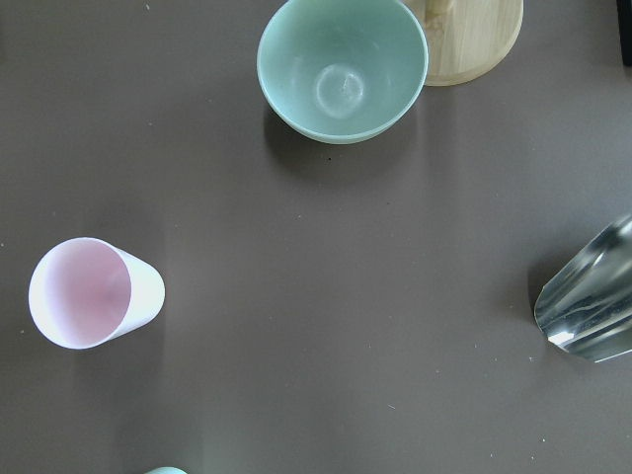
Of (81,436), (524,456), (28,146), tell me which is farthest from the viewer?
(28,146)

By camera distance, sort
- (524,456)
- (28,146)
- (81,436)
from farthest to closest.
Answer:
(28,146), (81,436), (524,456)

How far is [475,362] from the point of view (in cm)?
37.2

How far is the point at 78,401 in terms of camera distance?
0.39 metres

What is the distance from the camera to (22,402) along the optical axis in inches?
15.37

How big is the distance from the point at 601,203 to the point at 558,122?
7.9 centimetres

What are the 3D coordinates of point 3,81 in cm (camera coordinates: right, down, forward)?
(-30.3, -14.9, 43.9)

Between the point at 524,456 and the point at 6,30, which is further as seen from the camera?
the point at 6,30

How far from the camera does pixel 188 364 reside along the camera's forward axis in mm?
386

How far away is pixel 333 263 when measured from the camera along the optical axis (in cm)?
39.2

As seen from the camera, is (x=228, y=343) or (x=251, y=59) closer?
(x=228, y=343)

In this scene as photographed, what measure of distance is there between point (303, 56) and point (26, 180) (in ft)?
0.92

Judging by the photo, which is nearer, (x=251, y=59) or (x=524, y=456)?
(x=524, y=456)

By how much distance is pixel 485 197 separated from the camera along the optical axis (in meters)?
0.39

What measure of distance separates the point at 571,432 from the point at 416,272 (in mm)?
173

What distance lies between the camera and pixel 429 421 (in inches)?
14.48

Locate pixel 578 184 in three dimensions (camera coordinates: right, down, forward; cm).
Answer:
(22.3, -4.4, 38.9)

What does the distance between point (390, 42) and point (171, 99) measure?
0.672 ft

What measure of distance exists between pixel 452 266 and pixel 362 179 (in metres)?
0.11

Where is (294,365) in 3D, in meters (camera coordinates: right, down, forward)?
(-0.019, 0.109, 0.381)

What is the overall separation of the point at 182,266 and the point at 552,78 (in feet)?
1.21

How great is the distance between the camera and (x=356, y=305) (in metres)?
0.39

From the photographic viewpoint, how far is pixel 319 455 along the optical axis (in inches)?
14.52
